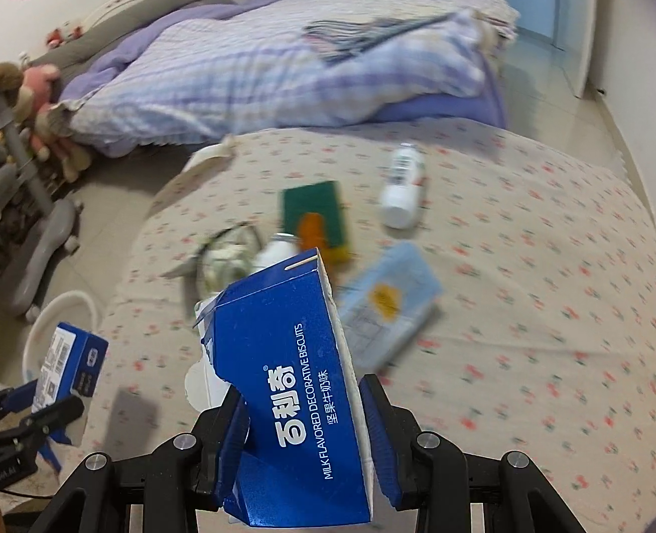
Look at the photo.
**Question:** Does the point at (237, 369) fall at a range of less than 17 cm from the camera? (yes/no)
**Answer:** yes

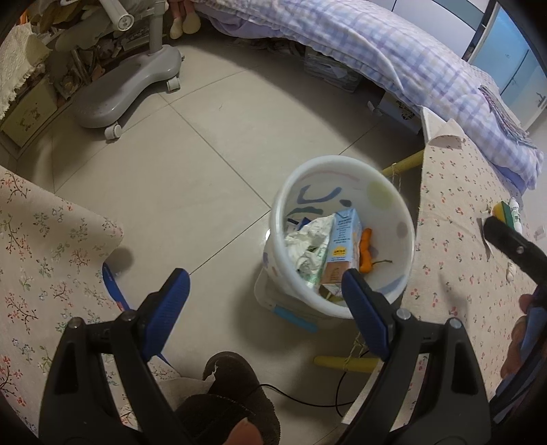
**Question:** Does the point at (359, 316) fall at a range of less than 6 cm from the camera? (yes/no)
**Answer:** no

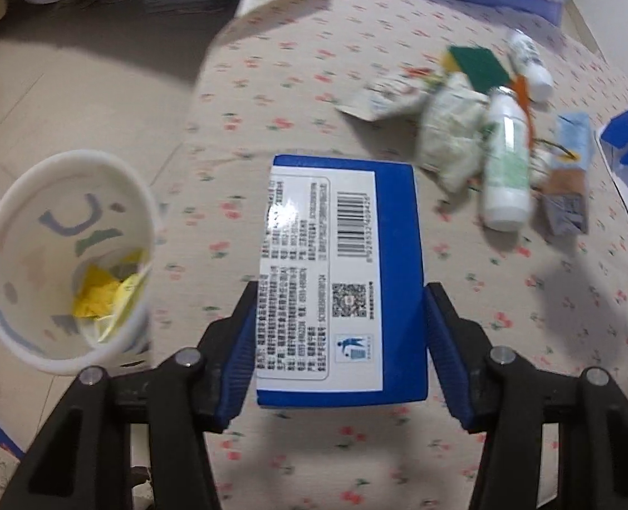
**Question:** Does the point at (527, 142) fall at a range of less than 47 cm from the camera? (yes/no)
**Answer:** yes

